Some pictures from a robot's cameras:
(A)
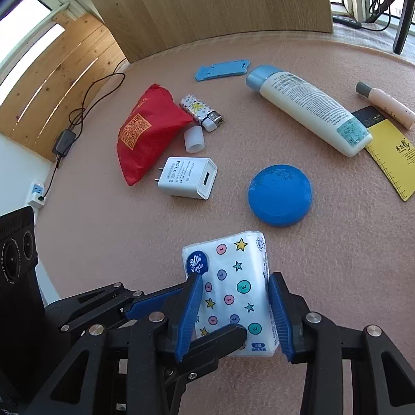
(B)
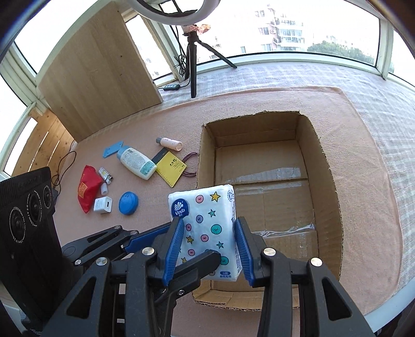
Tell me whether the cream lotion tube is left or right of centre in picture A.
Right

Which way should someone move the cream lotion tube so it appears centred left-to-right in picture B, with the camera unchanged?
Right

